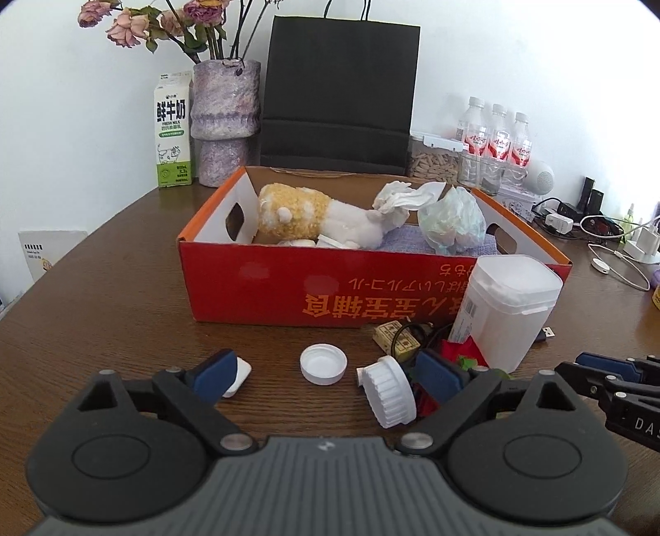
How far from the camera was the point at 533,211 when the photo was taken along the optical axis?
0.590 meters

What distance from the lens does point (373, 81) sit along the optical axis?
0.437 meters

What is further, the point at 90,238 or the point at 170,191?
the point at 170,191

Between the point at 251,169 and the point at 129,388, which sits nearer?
the point at 129,388

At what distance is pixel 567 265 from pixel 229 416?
29.4 centimetres

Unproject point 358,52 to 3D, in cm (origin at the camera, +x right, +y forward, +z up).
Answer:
(5.2, 41.5, 37.4)

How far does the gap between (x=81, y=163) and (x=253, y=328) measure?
79.0 cm

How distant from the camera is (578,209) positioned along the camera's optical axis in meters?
0.604

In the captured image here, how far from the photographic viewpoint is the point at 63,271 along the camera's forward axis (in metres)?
0.269

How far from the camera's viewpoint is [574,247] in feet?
1.540

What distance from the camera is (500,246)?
335 millimetres

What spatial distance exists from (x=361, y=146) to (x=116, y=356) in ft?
1.555

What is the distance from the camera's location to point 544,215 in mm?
574

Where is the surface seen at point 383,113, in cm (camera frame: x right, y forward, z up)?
(9.4, 46.4, 27.5)

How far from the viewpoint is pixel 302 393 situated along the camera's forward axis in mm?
184

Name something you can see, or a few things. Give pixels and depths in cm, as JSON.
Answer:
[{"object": "black bag", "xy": [338, 90], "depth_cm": 45.0}, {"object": "ribbed white lid", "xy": [390, 392], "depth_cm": 14.6}, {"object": "plush toy", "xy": [297, 214], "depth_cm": 28.3}, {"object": "translucent cotton-swab box", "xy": [505, 309], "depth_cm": 15.6}, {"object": "white bottle cap", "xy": [324, 364], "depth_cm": 19.5}, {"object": "red cardboard box", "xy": [264, 288], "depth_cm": 21.0}]

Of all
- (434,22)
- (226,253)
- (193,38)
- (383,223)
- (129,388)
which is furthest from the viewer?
(434,22)

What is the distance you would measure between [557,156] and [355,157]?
548 millimetres
